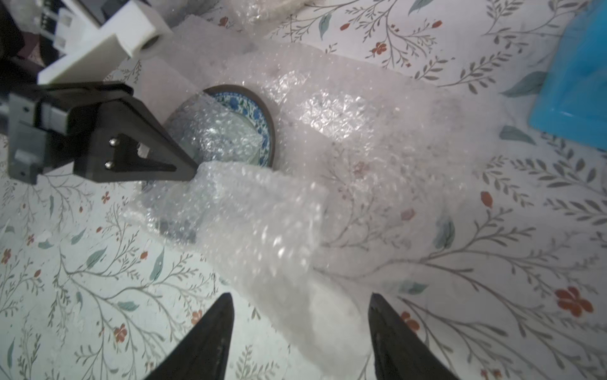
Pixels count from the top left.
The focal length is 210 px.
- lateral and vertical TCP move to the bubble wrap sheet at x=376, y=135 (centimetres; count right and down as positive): (6.2, -4.4)
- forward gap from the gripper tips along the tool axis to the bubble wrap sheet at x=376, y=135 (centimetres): 11.7
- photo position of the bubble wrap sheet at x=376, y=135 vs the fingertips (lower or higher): higher
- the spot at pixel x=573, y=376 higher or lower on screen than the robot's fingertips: lower
